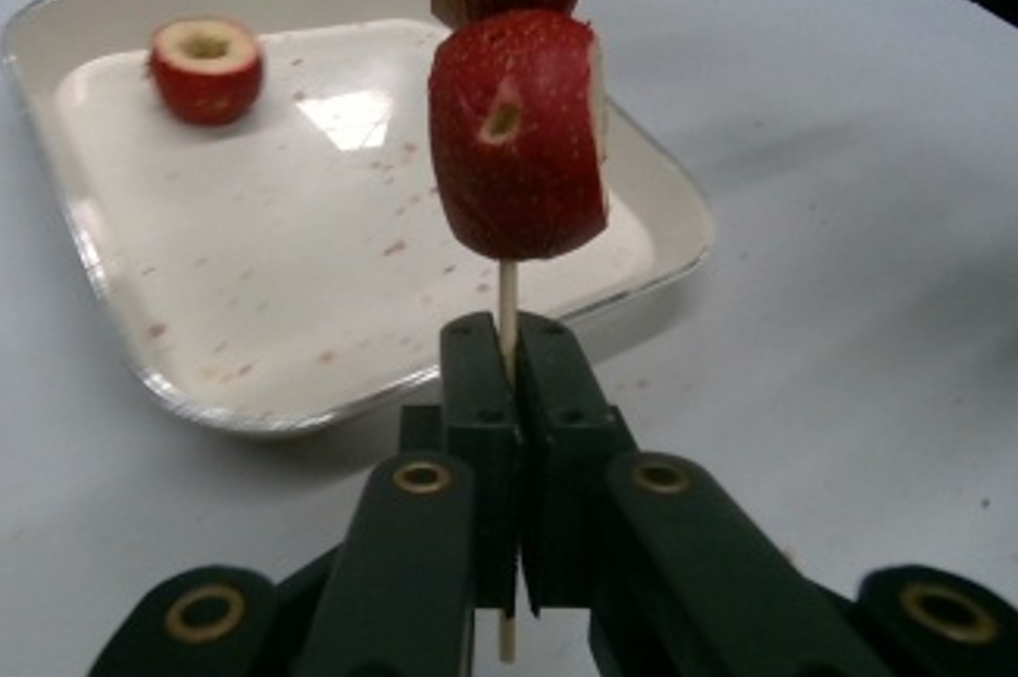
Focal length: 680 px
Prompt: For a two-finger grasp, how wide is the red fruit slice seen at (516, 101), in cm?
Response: 2cm.

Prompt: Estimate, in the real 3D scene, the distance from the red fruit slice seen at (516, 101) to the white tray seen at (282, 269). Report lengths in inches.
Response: 4in.

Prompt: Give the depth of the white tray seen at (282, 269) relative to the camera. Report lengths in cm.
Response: 16cm.

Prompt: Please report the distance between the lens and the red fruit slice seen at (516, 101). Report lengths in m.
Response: 0.08m.

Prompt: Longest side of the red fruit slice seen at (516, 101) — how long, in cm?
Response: 3cm.

